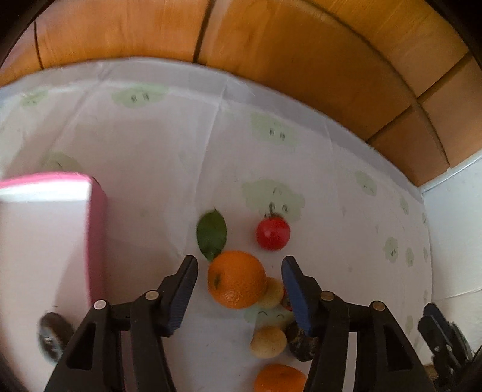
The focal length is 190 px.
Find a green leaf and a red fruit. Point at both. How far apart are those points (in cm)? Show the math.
Green leaf: at (211, 234), depth ≈ 12.5 cm
Red fruit: at (273, 233), depth ≈ 13.1 cm
Offset in the image plane ≈ 4.3 cm
Depth offset = 13.1 − 12.5 = 0.6 cm
Total distance = √(offset in the image plane² + depth offset²) = √(4.3² + 0.6²) = 4.3 cm
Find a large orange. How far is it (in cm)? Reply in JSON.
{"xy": [237, 279], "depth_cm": 9.5}
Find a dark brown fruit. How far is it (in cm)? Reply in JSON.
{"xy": [303, 342], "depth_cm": 10.8}
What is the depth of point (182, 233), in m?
0.12
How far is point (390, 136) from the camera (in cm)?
30.1
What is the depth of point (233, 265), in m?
0.10
